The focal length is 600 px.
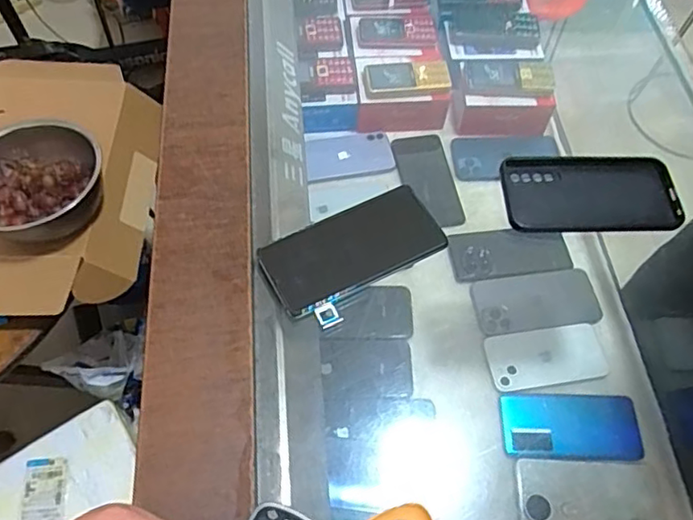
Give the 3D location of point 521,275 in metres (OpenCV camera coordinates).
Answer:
(0.232, 0.021, 0.791)

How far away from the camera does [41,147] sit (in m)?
0.847

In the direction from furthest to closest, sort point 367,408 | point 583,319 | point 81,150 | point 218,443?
point 81,150
point 583,319
point 367,408
point 218,443

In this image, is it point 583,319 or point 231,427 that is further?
point 583,319

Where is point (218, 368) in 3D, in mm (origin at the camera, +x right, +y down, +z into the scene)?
(-95, 80, 443)

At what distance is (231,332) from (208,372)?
0.034m

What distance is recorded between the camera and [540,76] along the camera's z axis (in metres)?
0.871

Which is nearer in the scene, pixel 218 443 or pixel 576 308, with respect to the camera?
pixel 218 443

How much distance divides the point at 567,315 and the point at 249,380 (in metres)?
0.482

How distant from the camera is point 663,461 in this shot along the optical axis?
67.6 centimetres

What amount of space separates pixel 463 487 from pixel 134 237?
1.917ft

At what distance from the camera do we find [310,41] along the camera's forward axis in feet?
2.947

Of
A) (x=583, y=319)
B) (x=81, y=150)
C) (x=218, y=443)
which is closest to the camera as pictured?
(x=218, y=443)

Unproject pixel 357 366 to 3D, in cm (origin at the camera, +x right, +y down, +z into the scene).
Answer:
(1.4, 12.9, 71.8)

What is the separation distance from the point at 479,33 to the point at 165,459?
0.802 m

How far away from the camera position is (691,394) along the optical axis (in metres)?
0.725

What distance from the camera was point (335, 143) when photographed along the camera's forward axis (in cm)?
89.7

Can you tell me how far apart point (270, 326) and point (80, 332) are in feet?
2.990

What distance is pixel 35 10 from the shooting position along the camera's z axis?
1.849 m

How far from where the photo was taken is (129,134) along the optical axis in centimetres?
95.3

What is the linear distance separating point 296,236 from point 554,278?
43.9 centimetres

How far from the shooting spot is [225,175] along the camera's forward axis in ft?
1.745

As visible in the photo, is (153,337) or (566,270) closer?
(153,337)
